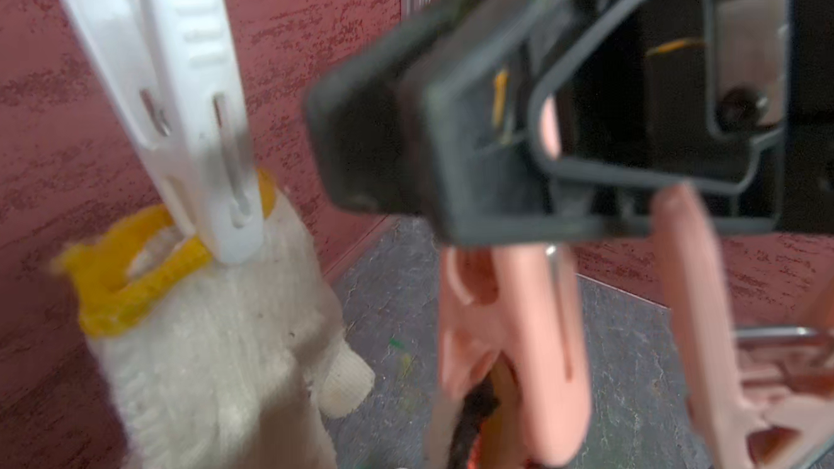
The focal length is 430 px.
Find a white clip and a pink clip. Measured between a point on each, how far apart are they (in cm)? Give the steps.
White clip: pixel (190, 75), depth: about 7.6 cm
Pink clip: pixel (518, 350), depth: about 6.0 cm
Offset in the image plane: about 7.1 cm
Depth offset = 7.6 - 6.0 = 1.6 cm
Total distance = sqrt(offset in the image plane^2 + depth offset^2) = sqrt(7.1^2 + 1.6^2) = 7.3 cm
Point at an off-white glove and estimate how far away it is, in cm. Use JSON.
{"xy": [217, 357], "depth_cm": 9.9}
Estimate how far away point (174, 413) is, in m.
0.093
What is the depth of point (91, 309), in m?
0.083
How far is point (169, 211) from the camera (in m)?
0.098
